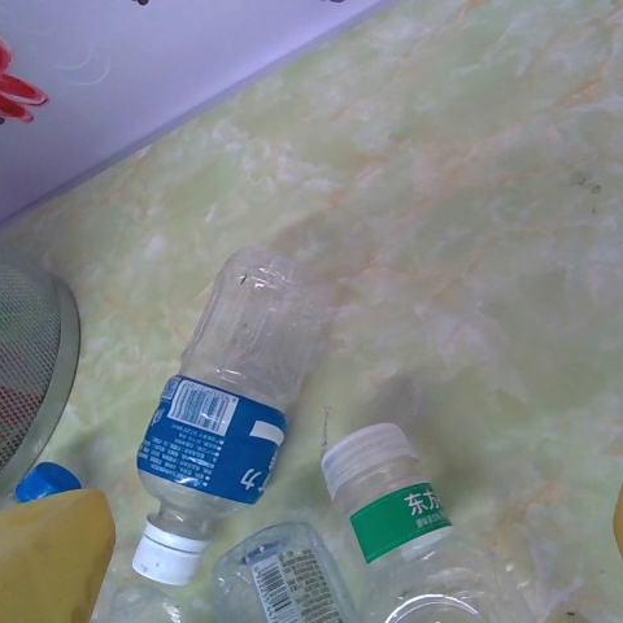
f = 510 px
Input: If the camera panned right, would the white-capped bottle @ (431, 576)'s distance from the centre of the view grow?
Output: no
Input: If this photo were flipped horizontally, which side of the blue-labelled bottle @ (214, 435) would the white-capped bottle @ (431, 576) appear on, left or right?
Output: left
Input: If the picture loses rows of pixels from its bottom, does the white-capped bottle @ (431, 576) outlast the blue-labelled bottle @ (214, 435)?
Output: no
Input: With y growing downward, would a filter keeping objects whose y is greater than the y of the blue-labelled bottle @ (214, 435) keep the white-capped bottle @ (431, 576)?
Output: yes
